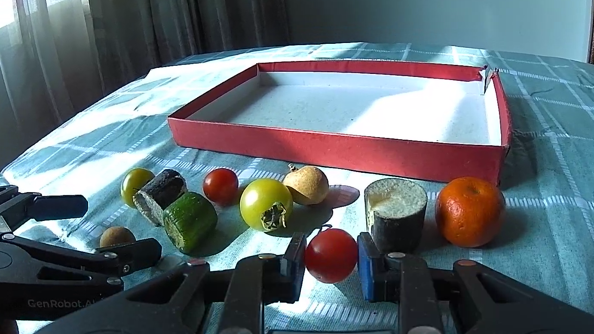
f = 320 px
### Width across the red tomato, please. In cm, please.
2.1 cm.

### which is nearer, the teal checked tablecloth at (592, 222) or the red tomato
The red tomato.

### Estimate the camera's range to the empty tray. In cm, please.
23.7 cm.

